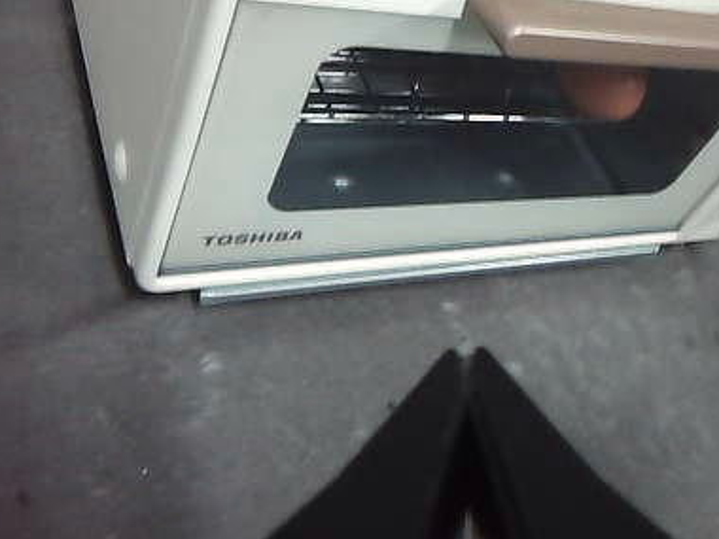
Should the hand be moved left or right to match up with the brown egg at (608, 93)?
Right.
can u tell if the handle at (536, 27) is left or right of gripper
Right.
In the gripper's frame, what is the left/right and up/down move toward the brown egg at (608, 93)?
2.4 in right, then 1.2 in down.
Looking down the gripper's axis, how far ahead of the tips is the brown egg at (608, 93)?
10.1 in.
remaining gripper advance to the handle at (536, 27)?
6.6 in.
